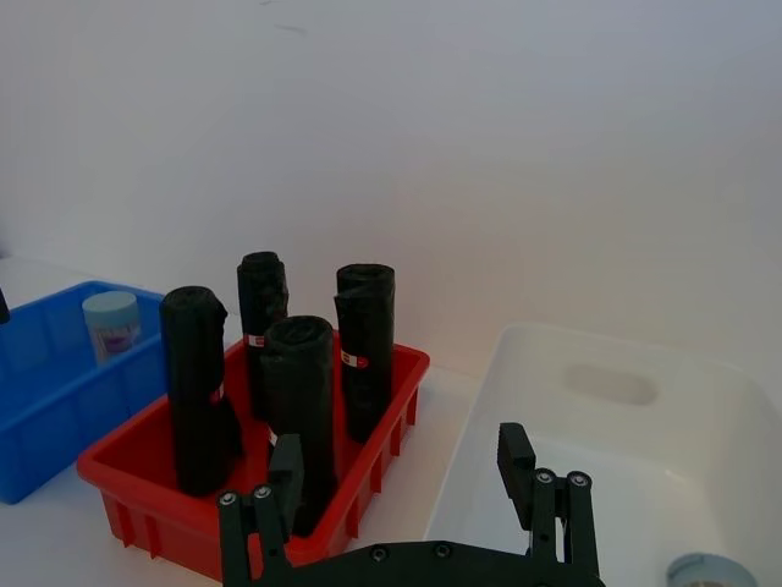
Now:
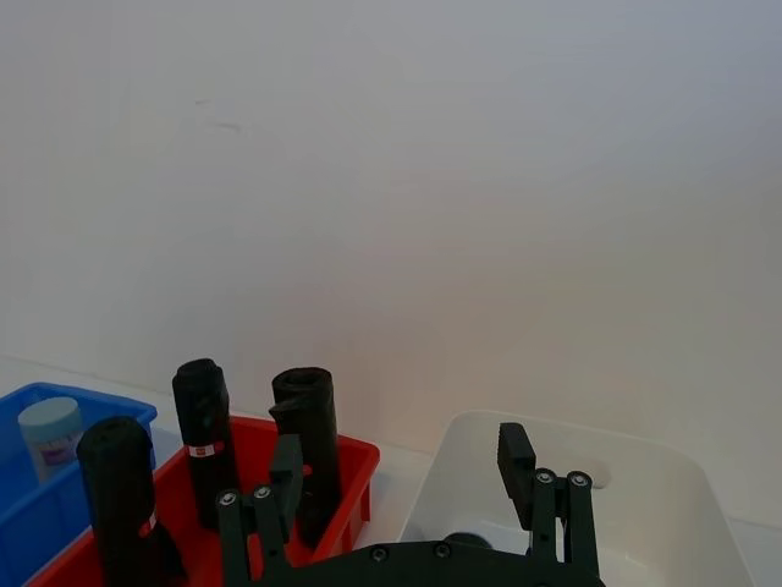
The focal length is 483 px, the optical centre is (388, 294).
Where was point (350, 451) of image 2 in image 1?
[402, 356]
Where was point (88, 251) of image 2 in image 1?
[142, 159]
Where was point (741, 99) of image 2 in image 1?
out of view
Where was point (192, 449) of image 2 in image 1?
[252, 338]
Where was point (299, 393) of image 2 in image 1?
[364, 282]
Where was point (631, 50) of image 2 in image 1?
out of view
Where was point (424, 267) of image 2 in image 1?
[484, 181]
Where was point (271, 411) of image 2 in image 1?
[336, 298]
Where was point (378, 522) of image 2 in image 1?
[422, 428]
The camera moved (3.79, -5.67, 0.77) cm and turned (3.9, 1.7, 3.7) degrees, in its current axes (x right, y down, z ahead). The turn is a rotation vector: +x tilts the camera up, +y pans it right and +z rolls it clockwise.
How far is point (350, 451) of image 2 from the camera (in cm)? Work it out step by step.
Same point in image 1: (402, 356)
Lens distortion: small
With the camera's turn undone = (402, 356) rotated by (-3.9, -1.7, -3.7) degrees = (393, 389)
Parallax in y = 389 - 451 = -62 px
Pixels from centre = 389 - 294 = 95 px
Depth = (focal length * move down - pixels from centre * move ahead) / parallax = (483 * (-5.67) - 95 * 0.77) / (-62) = (-2738.61 - 73.15) / (-62) = -2811.76 / (-62) = 45.4 cm
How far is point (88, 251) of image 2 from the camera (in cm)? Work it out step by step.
Same point in image 1: (142, 159)
Lens distortion: small
With the camera's turn undone = (142, 159) rotated by (-3.9, -1.7, -3.7) degrees = (120, 208)
Parallax in y = 208 - 251 = -43 px
Pixels from centre = 208 - 294 = -86 px
Depth = (focal length * move down - pixels from centre * move ahead) / parallax = (483 * (-5.67) - (-86) * 0.77) / (-43) = (-2738.61 - (-66.22)) / (-43) = -2672.39 / (-43) = 62.1 cm
